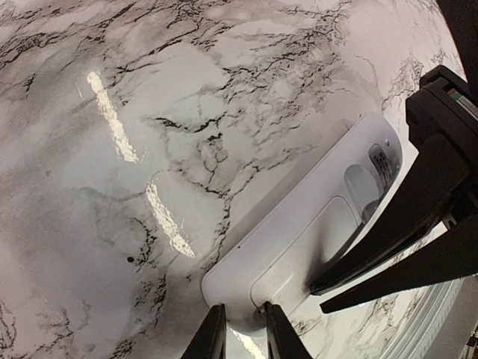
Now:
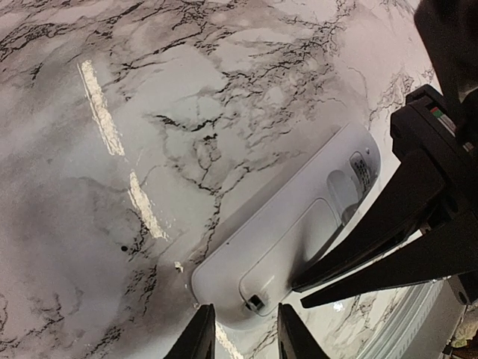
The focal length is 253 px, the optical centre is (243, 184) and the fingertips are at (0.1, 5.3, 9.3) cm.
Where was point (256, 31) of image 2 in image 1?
[256, 23]
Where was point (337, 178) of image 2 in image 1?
[355, 173]
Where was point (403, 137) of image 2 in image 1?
[420, 124]
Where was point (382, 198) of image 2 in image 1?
[402, 191]
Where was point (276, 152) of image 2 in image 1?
[287, 149]
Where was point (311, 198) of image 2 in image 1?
[327, 195]
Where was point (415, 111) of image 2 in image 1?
[431, 94]
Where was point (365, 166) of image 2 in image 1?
[385, 159]
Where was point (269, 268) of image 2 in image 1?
[283, 272]
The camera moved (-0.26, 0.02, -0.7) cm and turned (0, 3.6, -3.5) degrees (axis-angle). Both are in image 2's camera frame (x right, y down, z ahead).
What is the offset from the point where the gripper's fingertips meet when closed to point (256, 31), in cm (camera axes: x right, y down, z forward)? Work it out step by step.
Match in image 1: (256, 23)
Lens distortion: too large to triangulate
Depth by eye ≈ 12.4 cm
Right of the camera ≈ 0.7 cm
Down from the camera ≈ -8.6 cm
Offset = (right, down, depth) − fingertips = (0.7, -8.6, 12.4) − (0.1, 5.3, 9.3) = (0.6, -13.9, 3.1) cm
Between the fingers? no
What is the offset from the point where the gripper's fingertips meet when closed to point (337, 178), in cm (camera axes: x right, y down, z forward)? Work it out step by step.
Match in image 1: (355, 173)
Lens distortion: small
Corrected for the turn = (355, 173) rotated by (0, -3.6, 3.5) degrees = (337, 179)
Shift in y = 179 − 178 = 1 px, too small to triangulate
Depth by eye ≈ 12.4 cm
Right of the camera ≈ 4.8 cm
Down from the camera ≈ -0.3 cm
Offset = (right, down, depth) − fingertips = (4.8, -0.3, 12.4) − (0.1, 5.3, 9.3) = (4.7, -5.6, 3.1) cm
Between the fingers? no
